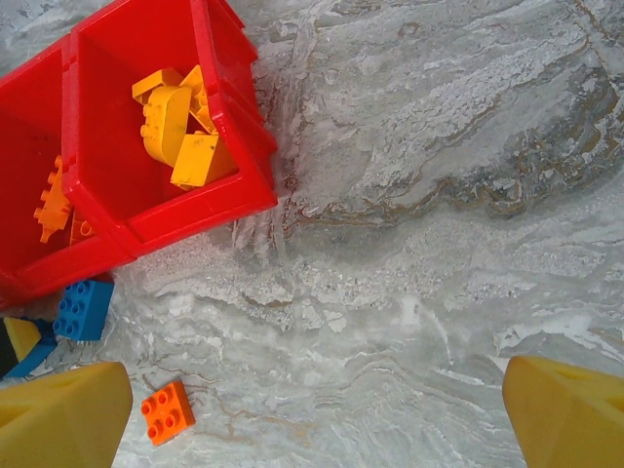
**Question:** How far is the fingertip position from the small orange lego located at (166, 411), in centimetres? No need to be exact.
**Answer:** 21 cm

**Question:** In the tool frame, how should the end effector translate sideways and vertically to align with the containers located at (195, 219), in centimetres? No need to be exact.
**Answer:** Left by 8 cm, down by 3 cm

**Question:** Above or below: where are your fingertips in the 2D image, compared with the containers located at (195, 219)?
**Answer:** Below

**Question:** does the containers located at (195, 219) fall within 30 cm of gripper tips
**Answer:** Yep

